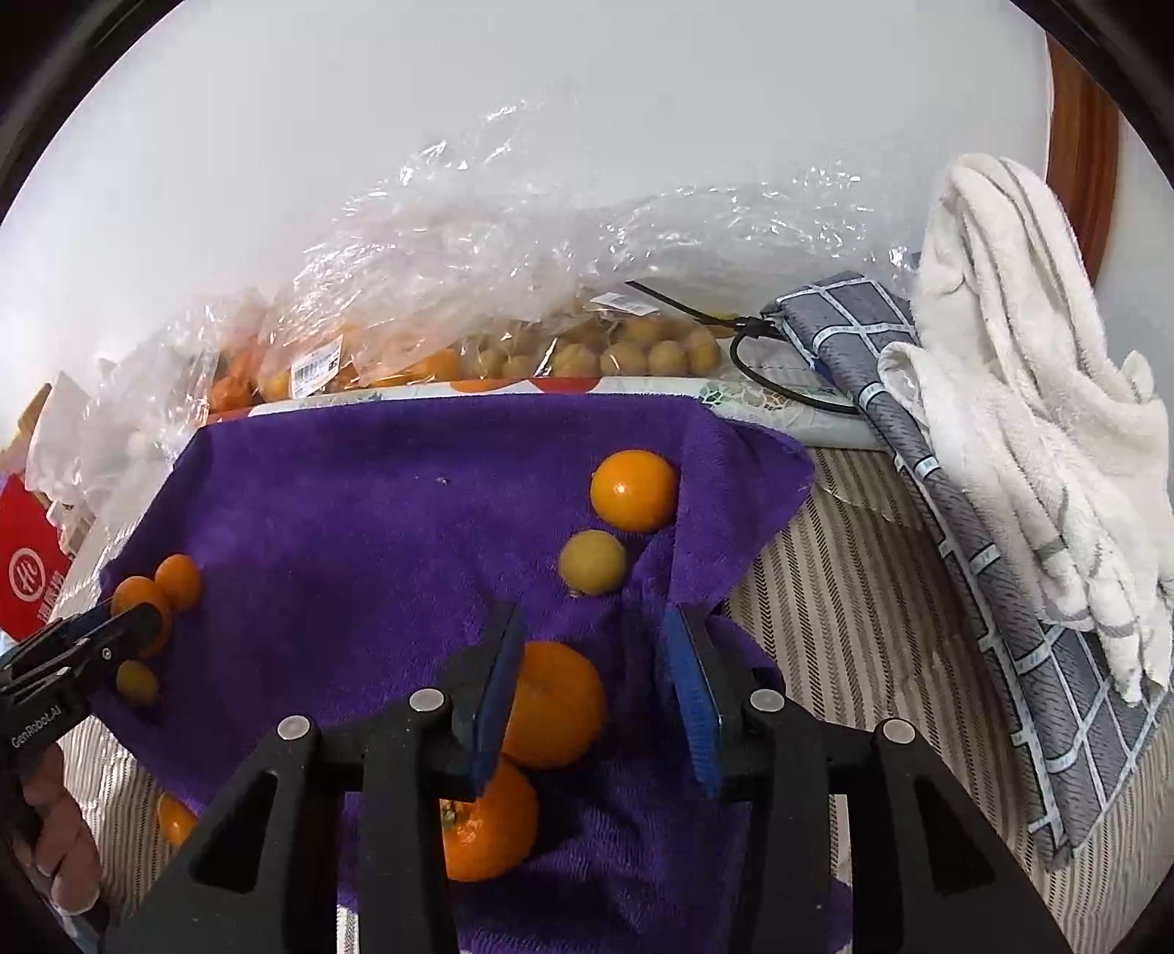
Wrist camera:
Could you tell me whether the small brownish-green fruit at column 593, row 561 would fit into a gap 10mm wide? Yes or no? no
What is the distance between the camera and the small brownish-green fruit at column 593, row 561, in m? 0.155m
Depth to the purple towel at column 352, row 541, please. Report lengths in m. 0.191m
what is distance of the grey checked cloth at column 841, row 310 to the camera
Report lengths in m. 0.197m
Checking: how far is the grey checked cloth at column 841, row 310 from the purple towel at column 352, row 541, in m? 0.271m
